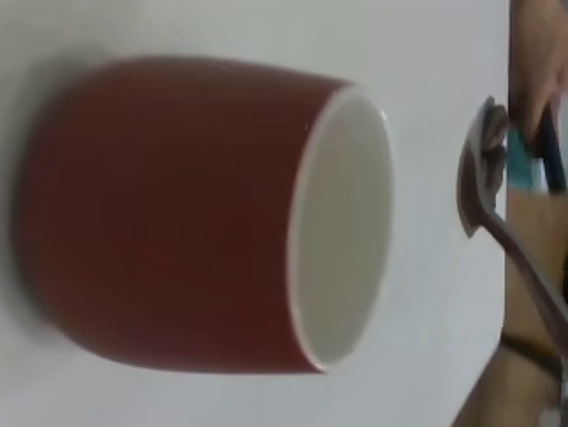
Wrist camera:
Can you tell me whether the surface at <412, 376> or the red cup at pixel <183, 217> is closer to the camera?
the red cup at pixel <183, 217>
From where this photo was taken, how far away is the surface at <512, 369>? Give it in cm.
425.8 cm
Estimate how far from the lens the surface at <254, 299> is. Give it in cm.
26.8 cm
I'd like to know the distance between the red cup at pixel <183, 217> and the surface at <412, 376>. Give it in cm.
42.8 cm
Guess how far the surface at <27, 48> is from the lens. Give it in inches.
12.0 in
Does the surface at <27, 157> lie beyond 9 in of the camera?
yes
